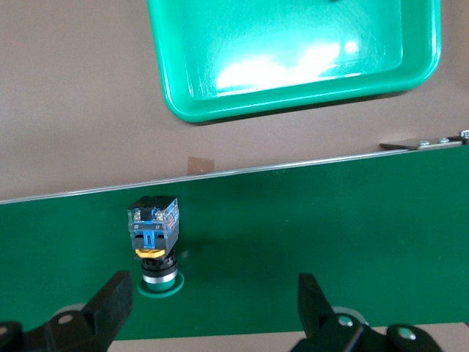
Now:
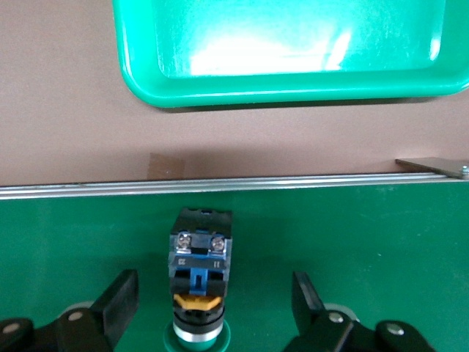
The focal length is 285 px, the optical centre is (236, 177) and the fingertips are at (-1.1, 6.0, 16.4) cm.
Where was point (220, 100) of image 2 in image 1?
[235, 112]
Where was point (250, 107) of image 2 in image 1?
[259, 115]
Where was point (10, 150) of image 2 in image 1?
[88, 164]
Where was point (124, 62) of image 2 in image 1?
[166, 93]
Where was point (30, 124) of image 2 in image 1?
[102, 144]
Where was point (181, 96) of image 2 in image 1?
[207, 112]
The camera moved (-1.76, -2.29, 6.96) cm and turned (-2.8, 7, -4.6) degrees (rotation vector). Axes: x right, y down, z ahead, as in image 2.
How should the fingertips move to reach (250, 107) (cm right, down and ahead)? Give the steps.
Same point in image 1: (259, 115)
Lens distortion: small
Corrected for the turn = (259, 115) rotated by (2.8, -7, 4.6) degrees = (230, 101)
Disparity in x = 230 - 250 = -20 px
Pixels from centre = 230 - 236 = -6 px
Depth = (focal length * move right - pixels from centre * move ahead) / disparity = (285 * (-1.76) - (-6) * 6.96) / (-20) = (-501.6 - (-41.76)) / (-20) = -459.84 / (-20) = 23.0 cm
Right of the camera = (x - centre x) * depth / focal length = (250 - 236) * 23.0 / 285 = 1.1 cm
Down from the camera = (y - centre y) * depth / focal length = (107 - 177) * 23.0 / 285 = -5.6 cm
Offset = (right, down, depth) - fingertips = (1.1, -5.6, 23.0) - (-1.1, 6.0, 16.4) = (2.2, -11.6, 6.6) cm
Would the fingertips close on that exact spot? no
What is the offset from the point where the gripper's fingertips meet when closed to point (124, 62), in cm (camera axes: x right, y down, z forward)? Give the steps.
Same point in image 1: (166, 93)
Lens distortion: small, but the parallax is too slight for a reliable depth
Depth by eye ~ 19.0 cm
Right of the camera = (x - centre x) * depth / focal length = (124 - 236) * 19.0 / 285 = -7.5 cm
Down from the camera = (y - centre y) * depth / focal length = (62 - 177) * 19.0 / 285 = -7.7 cm
Offset = (right, down, depth) - fingertips = (-7.5, -7.7, 19.0) - (-1.1, 6.0, 16.4) = (-6.4, -13.7, 2.6) cm
Would the fingertips close on that exact spot? no
